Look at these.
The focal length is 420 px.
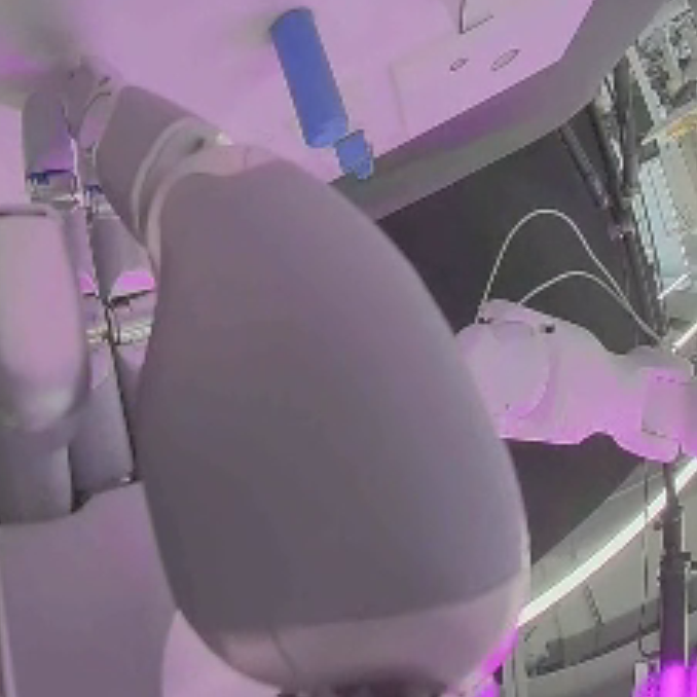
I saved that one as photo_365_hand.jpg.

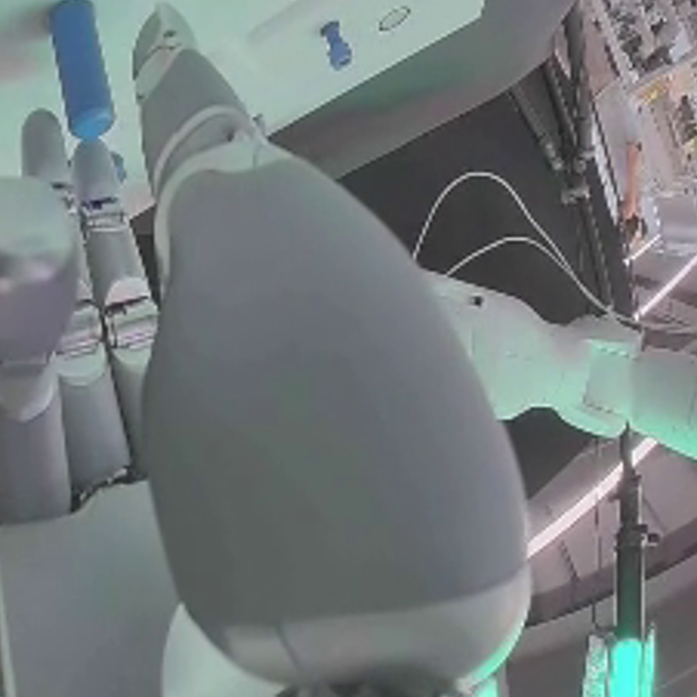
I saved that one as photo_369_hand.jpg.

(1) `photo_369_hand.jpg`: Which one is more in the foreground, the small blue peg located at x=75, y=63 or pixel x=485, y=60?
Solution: The small blue peg located at x=75, y=63 and pixel x=485, y=60 differ in depth, and the closer of them is the small blue peg located at x=75, y=63.
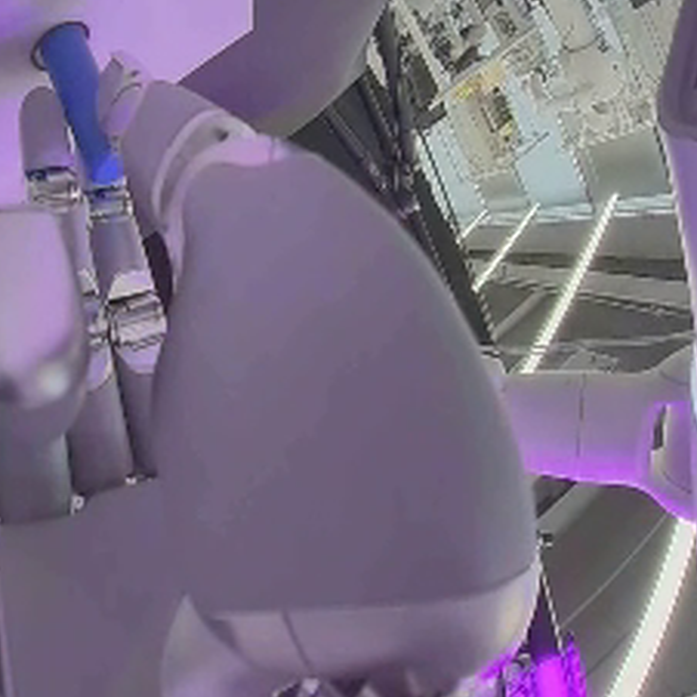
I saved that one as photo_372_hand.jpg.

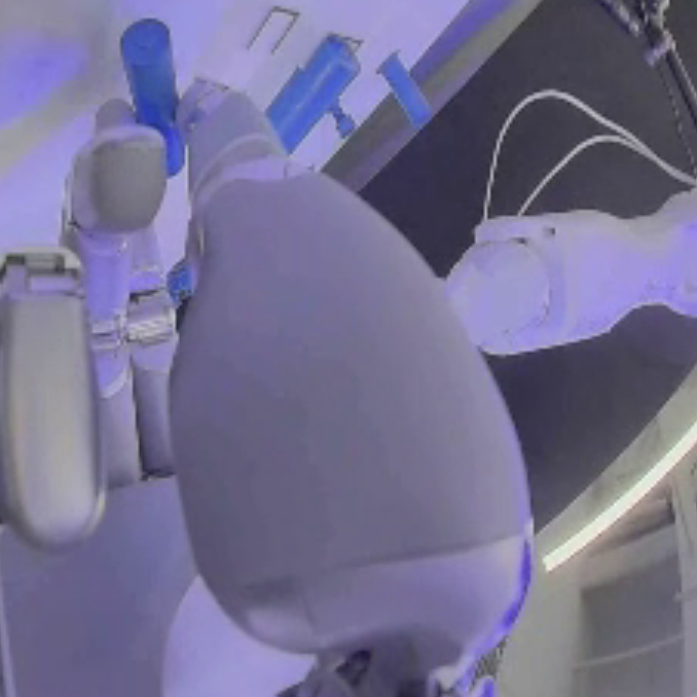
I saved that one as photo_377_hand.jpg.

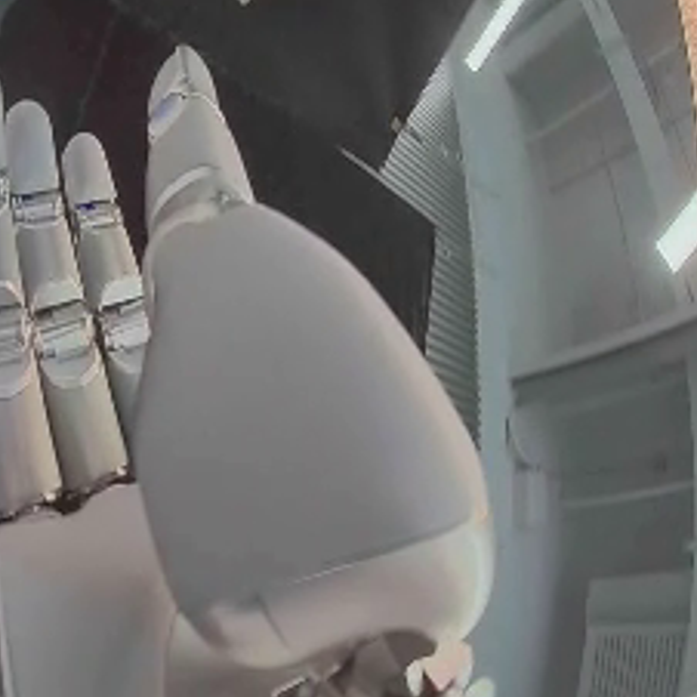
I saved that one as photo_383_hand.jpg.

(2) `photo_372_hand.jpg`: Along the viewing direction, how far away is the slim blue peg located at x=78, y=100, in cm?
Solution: From the lens, the slim blue peg located at x=78, y=100 is about 9.7 centimeters away.
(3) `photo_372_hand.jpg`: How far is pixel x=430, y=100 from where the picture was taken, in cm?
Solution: The z-distance from the camera to pixel x=430, y=100 is 312.4 centimeters.
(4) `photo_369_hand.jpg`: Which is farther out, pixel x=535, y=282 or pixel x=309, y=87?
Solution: Of pixel x=535, y=282 and pixel x=309, y=87, the more remote from the camera is pixel x=535, y=282.
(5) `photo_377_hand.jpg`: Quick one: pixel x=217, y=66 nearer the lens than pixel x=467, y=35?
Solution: yes
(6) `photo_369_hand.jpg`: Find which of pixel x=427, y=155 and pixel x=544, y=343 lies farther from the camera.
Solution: Between pixel x=427, y=155 and pixel x=544, y=343, the object deeper in the scene is pixel x=427, y=155.
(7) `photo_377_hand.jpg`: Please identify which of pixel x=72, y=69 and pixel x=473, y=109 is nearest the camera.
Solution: Of pixel x=473, y=109 and pixel x=72, y=69, the one nearer the lens is pixel x=72, y=69.
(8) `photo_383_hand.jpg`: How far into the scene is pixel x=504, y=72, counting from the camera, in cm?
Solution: Relative to the camera, pixel x=504, y=72 sits at a depth of 267.5 centimeters.
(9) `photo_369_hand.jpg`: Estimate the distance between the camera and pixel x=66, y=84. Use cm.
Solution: Relative to the camera, pixel x=66, y=84 sits at a depth of 9.6 centimeters.
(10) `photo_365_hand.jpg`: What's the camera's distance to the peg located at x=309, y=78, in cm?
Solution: The image puts the peg located at x=309, y=78 at a depth of 12.5 centimeters.
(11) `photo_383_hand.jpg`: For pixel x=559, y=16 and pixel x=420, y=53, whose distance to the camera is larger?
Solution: Seen from the camera, of pixel x=559, y=16 and pixel x=420, y=53 the further one is pixel x=559, y=16.
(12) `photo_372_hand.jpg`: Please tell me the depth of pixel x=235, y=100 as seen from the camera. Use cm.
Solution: Looking through the camera, pixel x=235, y=100 is about 30.1 centimeters away.
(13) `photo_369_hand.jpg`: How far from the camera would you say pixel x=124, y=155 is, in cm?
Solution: Relative to the camera, pixel x=124, y=155 sits at a depth of 25.1 centimeters.
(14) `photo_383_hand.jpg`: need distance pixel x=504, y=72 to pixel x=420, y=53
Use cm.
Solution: The Euclidean distance from pixel x=504, y=72 to pixel x=420, y=53 measures 201.6 centimeters.
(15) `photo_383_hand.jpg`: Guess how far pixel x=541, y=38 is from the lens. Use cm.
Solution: Pixel x=541, y=38 lies at roughly 240.3 centimeters from the camera.
